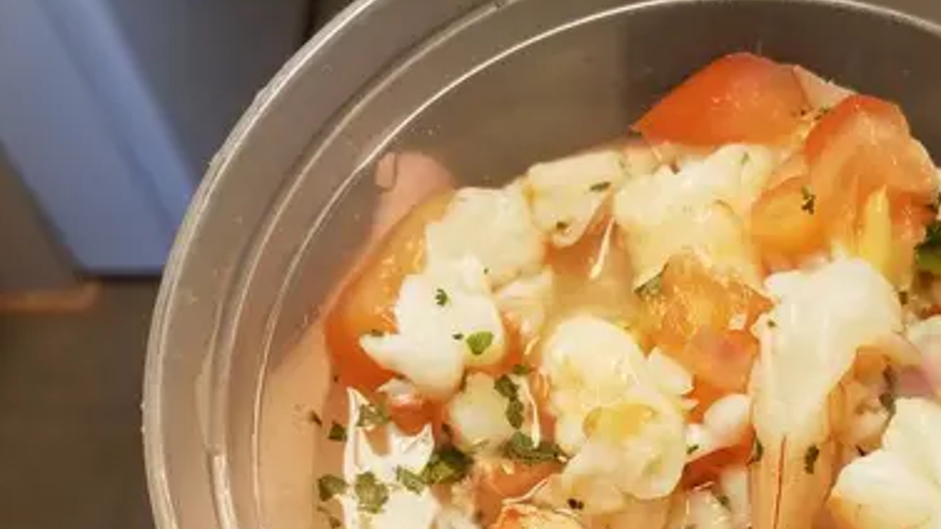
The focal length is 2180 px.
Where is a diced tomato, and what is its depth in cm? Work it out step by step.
Position in the image: (378, 295)
Endpoints: (338, 375), (438, 193)
Apparent size = sqrt((438 - 338)^2 + (375 - 193)^2) = 208 px
Real size: about 2.3 cm
Distance from the camera = focal length * real size / apparent size = 2180 * 2.3 / 208 = 24.1 cm
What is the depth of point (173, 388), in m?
0.225
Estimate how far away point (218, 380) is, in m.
0.232
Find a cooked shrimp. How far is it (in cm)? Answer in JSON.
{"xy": [809, 397], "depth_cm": 21.7}
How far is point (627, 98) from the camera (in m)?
0.257
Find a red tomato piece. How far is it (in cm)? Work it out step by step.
Position in the image: (730, 106)
Endpoints: (637, 123), (802, 91)
Apparent size = sqrt((802 - 637)^2 + (123 - 91)^2) = 168 px
Real size: about 1.9 cm
Distance from the camera = focal length * real size / apparent size = 2180 * 1.9 / 168 = 24.7 cm
